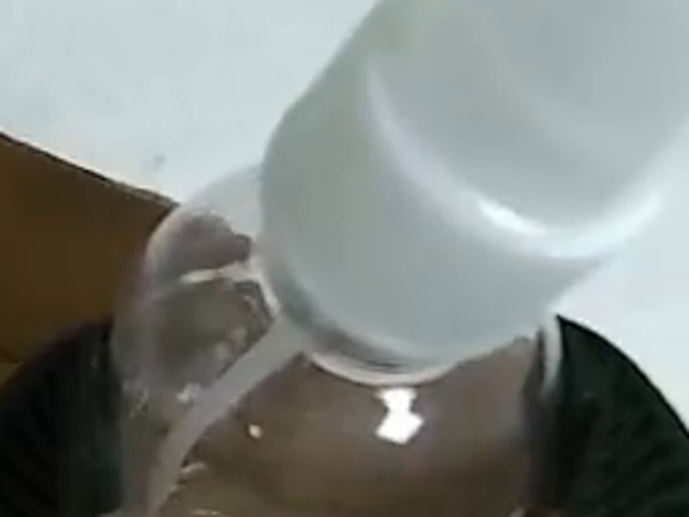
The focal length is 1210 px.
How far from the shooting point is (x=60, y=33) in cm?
21.4

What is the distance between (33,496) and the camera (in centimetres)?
10.7

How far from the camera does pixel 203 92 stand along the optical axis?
0.698 ft

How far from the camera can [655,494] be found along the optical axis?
107 mm

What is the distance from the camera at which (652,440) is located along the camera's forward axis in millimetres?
115

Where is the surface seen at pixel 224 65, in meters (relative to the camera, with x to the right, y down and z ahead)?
(-0.021, -0.035, 0.216)

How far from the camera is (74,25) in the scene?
0.708ft

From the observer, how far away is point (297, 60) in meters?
0.221

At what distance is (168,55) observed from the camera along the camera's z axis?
21.5 centimetres

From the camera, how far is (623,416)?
11.8 centimetres
